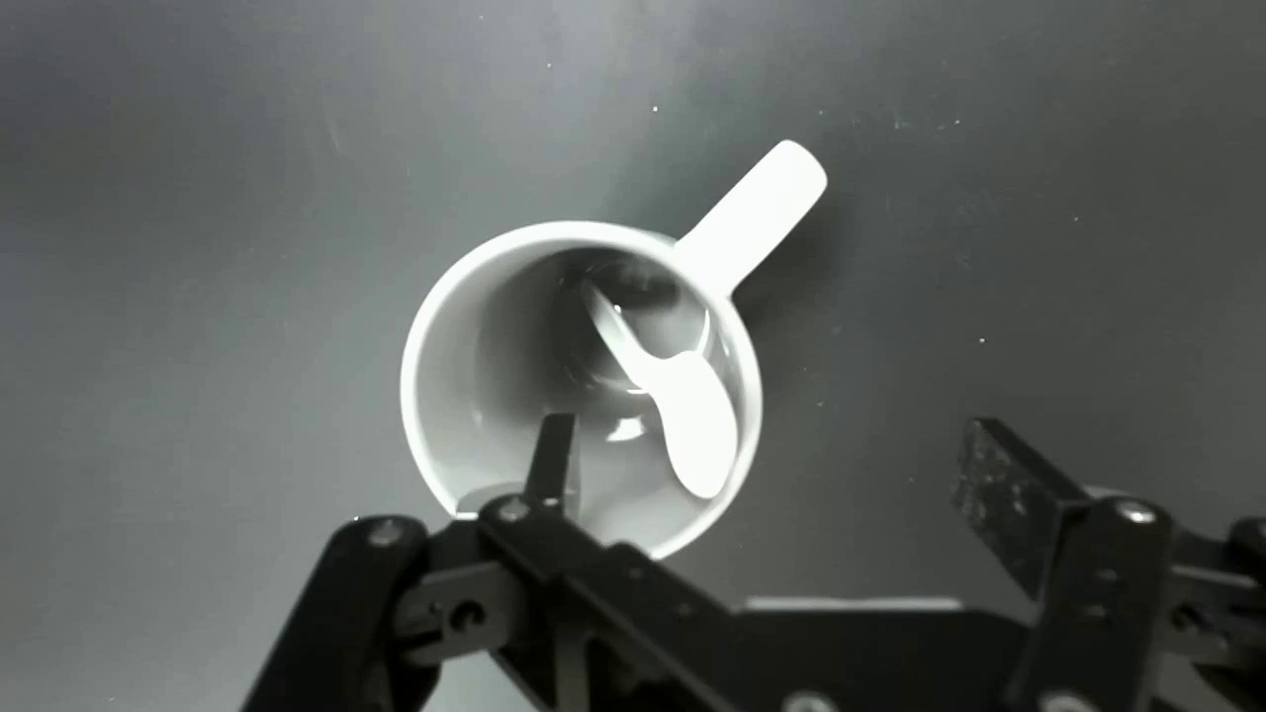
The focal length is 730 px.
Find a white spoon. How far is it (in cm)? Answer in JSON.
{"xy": [678, 379], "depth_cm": 18.2}
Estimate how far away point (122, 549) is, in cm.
34.9
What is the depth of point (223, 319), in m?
0.32
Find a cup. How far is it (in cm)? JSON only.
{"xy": [507, 364], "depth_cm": 22.8}
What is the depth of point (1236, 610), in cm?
11.1
